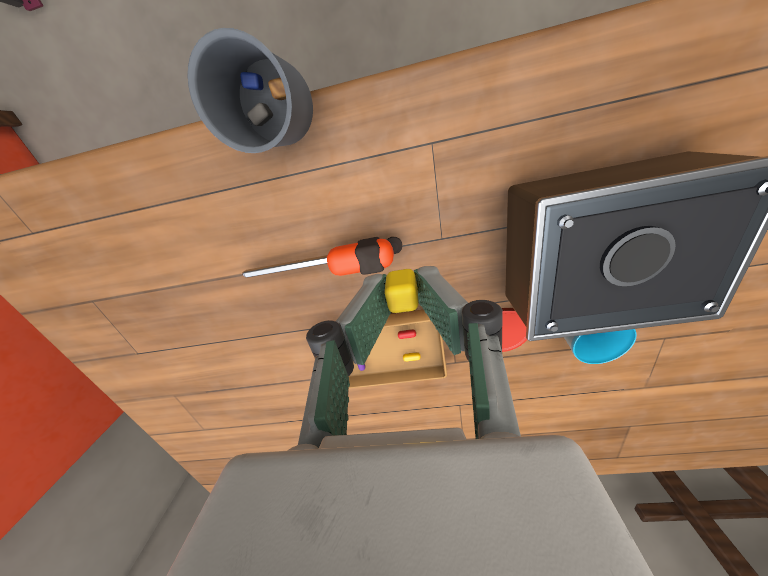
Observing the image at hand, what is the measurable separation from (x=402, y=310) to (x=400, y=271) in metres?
0.023

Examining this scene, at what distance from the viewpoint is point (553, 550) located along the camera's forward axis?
0.039 metres

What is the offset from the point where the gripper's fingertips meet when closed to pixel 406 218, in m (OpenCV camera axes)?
(0.021, -0.106, 0.238)

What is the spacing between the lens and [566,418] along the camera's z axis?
60.7cm

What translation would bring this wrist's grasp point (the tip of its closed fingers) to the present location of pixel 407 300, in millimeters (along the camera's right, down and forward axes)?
(1, 2, -15)

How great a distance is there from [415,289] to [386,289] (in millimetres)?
15

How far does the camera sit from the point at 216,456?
2.445 feet

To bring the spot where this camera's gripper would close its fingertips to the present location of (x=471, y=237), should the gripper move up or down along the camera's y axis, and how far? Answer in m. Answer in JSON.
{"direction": "up", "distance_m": 0.080}

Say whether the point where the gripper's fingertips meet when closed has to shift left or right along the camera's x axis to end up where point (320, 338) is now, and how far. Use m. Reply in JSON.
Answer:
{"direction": "left", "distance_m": 0.039}

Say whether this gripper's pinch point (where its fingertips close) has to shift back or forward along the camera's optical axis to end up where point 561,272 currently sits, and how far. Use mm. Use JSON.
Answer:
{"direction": "forward", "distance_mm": 150}

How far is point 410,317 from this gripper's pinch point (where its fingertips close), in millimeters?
306

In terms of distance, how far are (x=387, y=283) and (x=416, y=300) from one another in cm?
1.8

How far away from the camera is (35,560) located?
3.844ft

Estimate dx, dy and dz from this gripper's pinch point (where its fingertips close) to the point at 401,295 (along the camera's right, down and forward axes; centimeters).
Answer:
(-0.2, -0.1, -1.6)

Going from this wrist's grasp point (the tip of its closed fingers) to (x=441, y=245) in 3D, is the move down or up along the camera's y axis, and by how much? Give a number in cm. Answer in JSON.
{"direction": "up", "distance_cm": 6.9}

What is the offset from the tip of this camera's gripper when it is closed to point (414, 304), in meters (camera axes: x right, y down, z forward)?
(0.005, 0.004, -0.013)

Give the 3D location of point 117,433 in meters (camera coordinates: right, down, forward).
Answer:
(-1.506, 0.822, 1.538)

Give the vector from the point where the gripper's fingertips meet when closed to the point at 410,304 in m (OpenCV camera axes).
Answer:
(0.003, 0.004, -0.014)

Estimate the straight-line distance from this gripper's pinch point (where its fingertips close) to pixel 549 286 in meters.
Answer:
0.246

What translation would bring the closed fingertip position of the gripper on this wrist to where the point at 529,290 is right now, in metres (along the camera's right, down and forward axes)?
(0.165, -0.002, 0.172)
